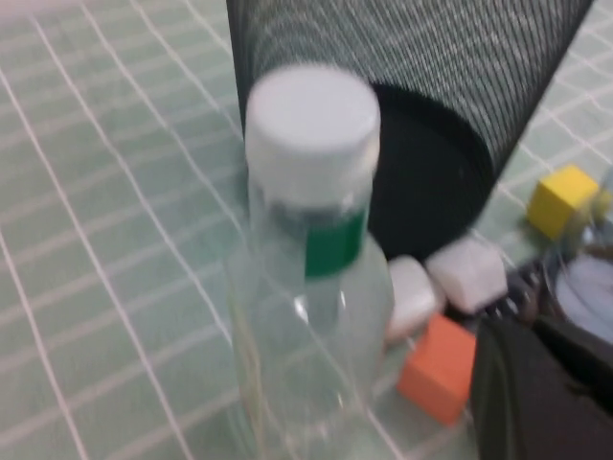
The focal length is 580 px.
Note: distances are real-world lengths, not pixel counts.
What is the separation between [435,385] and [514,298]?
0.280ft

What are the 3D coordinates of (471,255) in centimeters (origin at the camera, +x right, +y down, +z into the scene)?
(10.2, 1.1, 35.2)

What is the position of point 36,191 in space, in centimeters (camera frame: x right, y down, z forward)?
(-19.4, -3.4, 42.6)

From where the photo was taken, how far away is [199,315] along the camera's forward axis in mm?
363

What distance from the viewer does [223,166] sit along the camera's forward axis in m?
0.453

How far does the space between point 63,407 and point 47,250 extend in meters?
0.116

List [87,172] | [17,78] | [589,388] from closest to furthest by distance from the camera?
[589,388] < [87,172] < [17,78]

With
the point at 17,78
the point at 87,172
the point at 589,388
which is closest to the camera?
the point at 589,388

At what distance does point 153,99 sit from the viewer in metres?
0.506

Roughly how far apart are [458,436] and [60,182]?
1.067 feet

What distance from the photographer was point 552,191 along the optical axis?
0.401 m

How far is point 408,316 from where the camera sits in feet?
1.119

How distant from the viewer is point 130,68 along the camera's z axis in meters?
0.534

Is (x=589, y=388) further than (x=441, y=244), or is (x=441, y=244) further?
(x=441, y=244)

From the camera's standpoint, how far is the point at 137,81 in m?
0.521

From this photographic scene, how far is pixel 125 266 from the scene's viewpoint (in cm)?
38.6

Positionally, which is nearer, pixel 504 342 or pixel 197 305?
pixel 504 342

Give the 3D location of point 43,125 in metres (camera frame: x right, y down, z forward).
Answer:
(-0.212, -0.092, 0.476)

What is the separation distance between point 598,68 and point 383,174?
316 mm

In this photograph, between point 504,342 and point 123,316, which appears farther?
point 123,316

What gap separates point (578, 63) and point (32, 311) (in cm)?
51.5

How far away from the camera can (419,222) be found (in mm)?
361

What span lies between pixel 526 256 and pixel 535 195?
4.5 cm
